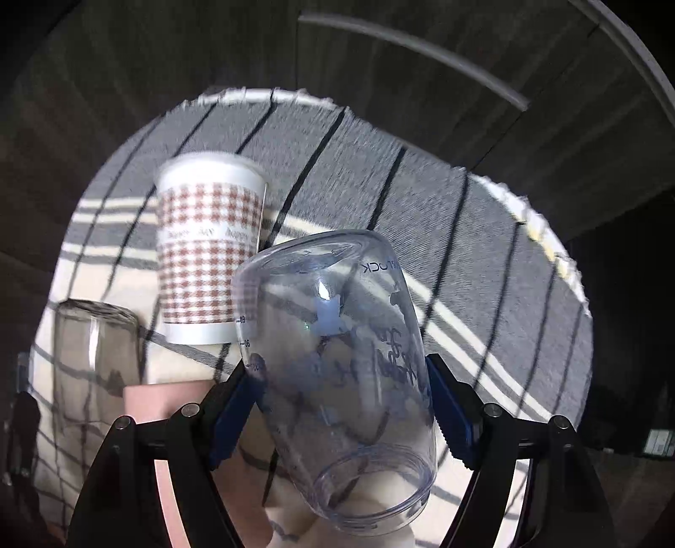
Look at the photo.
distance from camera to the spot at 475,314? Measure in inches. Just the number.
7
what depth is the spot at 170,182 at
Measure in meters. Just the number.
0.11
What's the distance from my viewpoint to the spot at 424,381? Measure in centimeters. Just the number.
9
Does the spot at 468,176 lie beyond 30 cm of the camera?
no
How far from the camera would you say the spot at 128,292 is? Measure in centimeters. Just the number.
15
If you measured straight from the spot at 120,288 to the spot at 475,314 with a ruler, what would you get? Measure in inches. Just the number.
11
